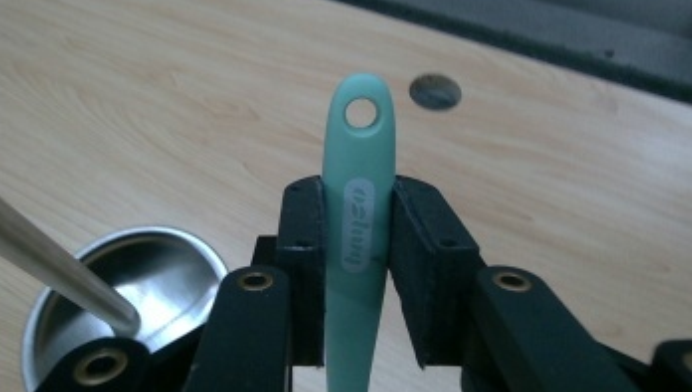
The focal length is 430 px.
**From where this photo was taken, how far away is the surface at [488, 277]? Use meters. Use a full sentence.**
From the lens, the surface at [488, 277] is about 0.073 m away.

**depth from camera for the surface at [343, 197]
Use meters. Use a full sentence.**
Along the camera's viewing axis, the surface at [343, 197] is 0.100 m out.

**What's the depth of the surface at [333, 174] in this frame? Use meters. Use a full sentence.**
The surface at [333, 174] sits 0.099 m from the camera.

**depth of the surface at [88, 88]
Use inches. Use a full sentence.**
Seen from the camera, the surface at [88, 88] lies at a depth of 16.2 in.

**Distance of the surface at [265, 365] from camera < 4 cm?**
no

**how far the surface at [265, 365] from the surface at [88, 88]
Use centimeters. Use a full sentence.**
The surface at [265, 365] and the surface at [88, 88] sit about 45.3 cm from each other.

